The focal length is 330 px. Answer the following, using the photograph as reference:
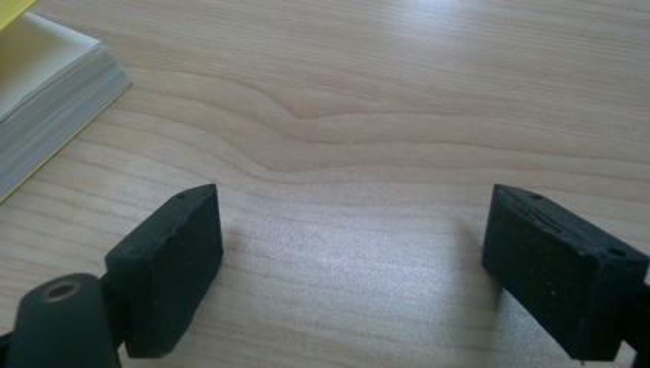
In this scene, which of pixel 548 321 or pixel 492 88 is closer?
pixel 548 321

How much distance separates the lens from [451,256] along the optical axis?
0.340 ft

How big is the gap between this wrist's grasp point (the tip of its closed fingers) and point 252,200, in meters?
0.03

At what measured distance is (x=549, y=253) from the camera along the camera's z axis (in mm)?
66

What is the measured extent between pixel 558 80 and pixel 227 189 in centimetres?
14.1

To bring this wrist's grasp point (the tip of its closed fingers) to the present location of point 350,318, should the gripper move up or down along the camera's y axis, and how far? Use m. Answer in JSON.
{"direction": "down", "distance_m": 0.032}

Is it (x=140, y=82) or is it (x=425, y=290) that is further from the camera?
(x=140, y=82)

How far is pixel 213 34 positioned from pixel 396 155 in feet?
0.33

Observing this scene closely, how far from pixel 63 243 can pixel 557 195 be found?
0.16m

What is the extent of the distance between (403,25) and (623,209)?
11.3 centimetres

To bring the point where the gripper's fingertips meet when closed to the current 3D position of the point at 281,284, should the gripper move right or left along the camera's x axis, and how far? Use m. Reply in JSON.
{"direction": "left", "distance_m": 0.022}

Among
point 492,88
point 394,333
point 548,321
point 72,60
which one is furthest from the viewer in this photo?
point 492,88

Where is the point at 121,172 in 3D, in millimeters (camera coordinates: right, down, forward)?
(-72, -4, 118)

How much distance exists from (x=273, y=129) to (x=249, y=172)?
0.02m

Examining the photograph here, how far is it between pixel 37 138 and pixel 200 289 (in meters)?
0.09

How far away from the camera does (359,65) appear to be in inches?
5.61

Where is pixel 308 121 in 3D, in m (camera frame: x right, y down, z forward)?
(-0.006, -0.024, 0.128)

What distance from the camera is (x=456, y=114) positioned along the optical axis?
130 millimetres

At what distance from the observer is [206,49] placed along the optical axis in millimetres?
148

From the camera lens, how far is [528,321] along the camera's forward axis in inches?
3.73

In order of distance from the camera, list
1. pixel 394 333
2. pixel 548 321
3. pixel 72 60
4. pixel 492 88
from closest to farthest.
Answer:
pixel 548 321
pixel 394 333
pixel 72 60
pixel 492 88

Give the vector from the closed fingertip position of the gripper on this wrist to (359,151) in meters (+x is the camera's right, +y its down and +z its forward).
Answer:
(0.004, -0.018, 0.010)

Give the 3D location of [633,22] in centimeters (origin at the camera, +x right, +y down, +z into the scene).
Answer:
(14.4, -7.5, 15.5)

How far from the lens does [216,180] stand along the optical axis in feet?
0.38

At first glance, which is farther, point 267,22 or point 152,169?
point 267,22

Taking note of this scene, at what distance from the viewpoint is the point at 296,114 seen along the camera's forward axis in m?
0.13

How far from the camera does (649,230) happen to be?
108 mm
